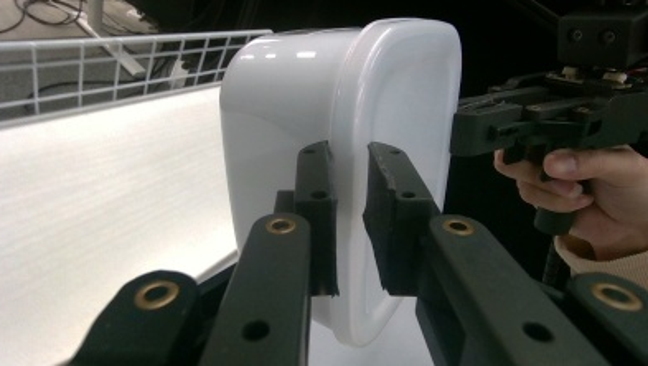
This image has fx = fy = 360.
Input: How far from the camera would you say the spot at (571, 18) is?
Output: About 22.8 centimeters.
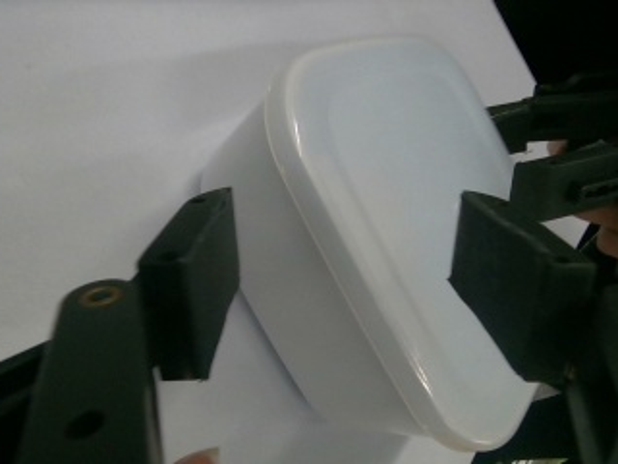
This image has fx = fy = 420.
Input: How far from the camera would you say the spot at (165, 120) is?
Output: About 15.5 centimeters.
